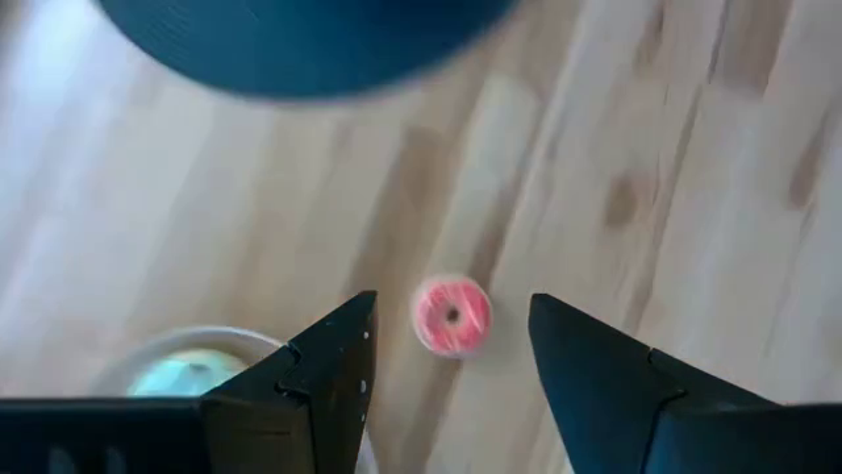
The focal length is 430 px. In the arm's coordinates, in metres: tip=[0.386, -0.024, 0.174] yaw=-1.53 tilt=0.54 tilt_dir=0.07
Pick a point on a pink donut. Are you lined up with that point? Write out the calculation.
Pink donut: pixel (451, 307)
Where the gripper would land: (446, 318)
Error right in the image ≈ 0.003 m
Error up in the image ≈ 0.007 m
Image right, in the arm's axes = (cos(yaw), sin(yaw)) = (cos(-1.53), sin(-1.53)) = (0.041, -0.999)
Image up, in the arm's axes = (-sin(yaw), cos(yaw)) = (0.999, 0.041)
Move = error right * image right + error up * image up = 0.003 * (0.041, -0.999) + 0.007 * (0.999, 0.041) = (0.007, -0.003) m
Goal = tip + move = (0.386, -0.024) + (0.007, -0.003) = (0.393, -0.027) m
Length of the move = sqrt(0.007^2 + (-0.003)^2) = 0.008 m
Lined up (within 0.02 m)? 0.008 < 0.02, so yes
